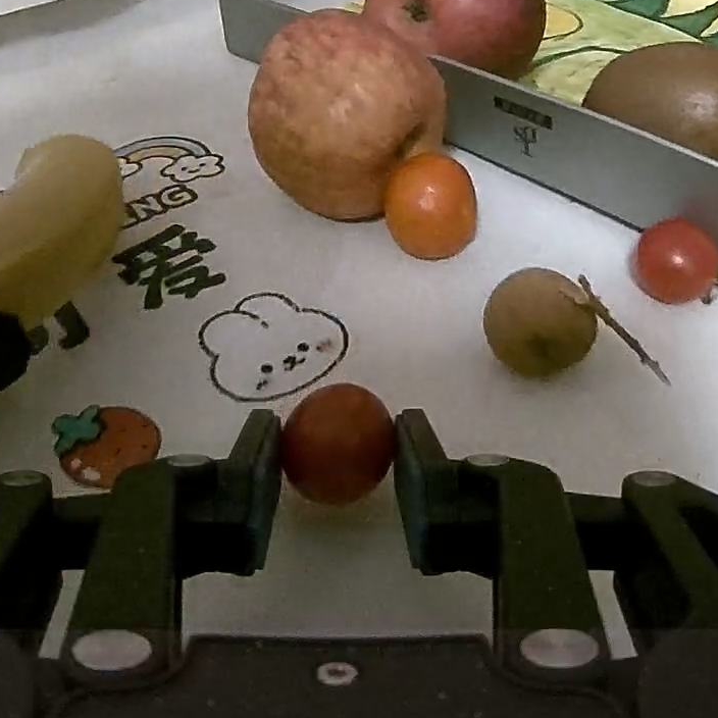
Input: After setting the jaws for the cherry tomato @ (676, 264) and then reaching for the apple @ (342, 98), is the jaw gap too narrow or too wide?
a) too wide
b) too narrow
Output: b
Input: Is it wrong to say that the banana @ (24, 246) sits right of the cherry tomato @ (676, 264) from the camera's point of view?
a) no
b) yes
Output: b
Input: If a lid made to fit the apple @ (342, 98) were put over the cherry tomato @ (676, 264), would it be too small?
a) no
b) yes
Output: a
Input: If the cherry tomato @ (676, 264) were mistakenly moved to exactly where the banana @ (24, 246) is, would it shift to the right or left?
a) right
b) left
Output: b
